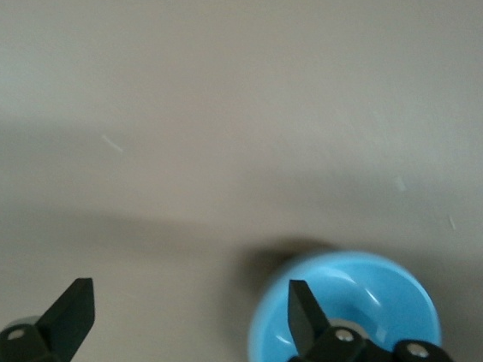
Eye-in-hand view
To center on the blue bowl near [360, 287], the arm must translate right.
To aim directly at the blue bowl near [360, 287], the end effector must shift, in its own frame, down.
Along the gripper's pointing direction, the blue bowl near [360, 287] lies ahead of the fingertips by 0.10 m.
